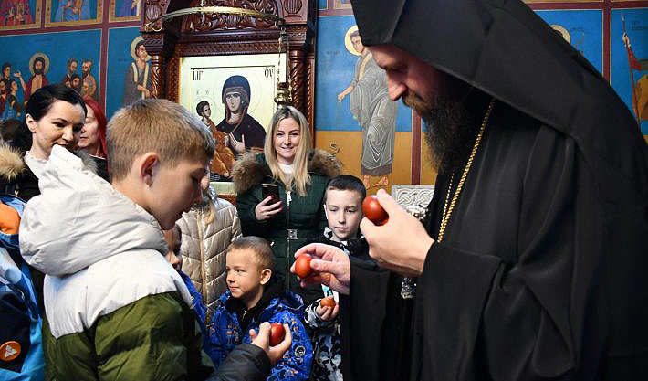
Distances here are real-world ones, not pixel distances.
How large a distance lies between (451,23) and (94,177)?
1.01m

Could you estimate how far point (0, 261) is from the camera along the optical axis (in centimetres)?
217

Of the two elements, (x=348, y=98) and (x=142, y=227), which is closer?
(x=142, y=227)

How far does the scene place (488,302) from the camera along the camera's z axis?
134 centimetres

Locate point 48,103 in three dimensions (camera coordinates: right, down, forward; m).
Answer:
(-1.53, -0.48, 3.19)

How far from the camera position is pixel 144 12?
7234 millimetres

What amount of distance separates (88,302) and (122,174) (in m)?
0.38

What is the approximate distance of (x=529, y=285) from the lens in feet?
4.24

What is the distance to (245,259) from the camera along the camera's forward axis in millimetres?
3168

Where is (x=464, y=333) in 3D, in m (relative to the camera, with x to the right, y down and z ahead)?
(0.33, 0.34, 1.36)

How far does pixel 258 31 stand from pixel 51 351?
6.14 m

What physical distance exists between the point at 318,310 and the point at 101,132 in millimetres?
2087

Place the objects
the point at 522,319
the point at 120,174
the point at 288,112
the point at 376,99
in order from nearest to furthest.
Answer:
the point at 522,319 → the point at 120,174 → the point at 288,112 → the point at 376,99

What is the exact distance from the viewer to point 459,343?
137cm

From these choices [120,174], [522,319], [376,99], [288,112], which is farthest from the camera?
[376,99]

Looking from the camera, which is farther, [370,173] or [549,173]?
[370,173]

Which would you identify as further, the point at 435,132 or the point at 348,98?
the point at 348,98

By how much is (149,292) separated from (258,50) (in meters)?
6.23

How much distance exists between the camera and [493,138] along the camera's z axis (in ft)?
5.18

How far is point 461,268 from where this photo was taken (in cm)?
139

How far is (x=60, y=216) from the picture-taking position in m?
1.41

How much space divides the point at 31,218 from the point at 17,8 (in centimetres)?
855

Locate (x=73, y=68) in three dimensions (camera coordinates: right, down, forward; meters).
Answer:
(-3.60, -1.76, 8.21)
